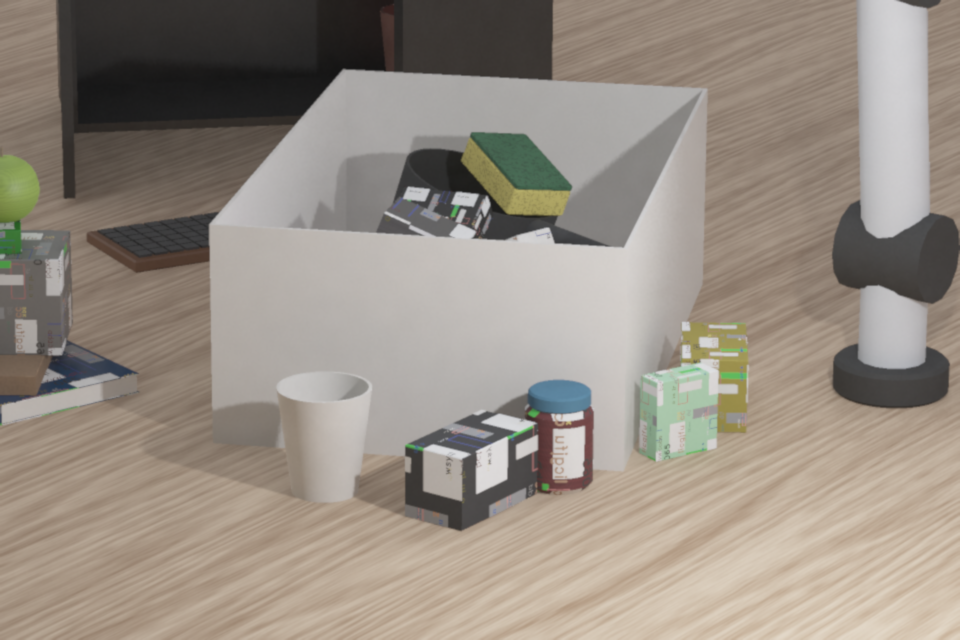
In three-dimensional space, how far apart are the box at pixel (x=678, y=412) and the jar at pixel (x=562, y=435)? Roughly is fine. Write numbers in words. sixteen centimetres
Give me the range from the camera to the box at pixel (x=678, y=412). Roughly is fine. Write numbers in words. three hundred seventy-two centimetres
Give the depth of the jar at pixel (x=562, y=435) relative to the camera. Roughly is fine. Write numbers in words. three hundred sixty-one centimetres
what is distance between point (x=246, y=235) and point (x=857, y=444)
Roughly is fine. Write numbers in words. sixty-two centimetres
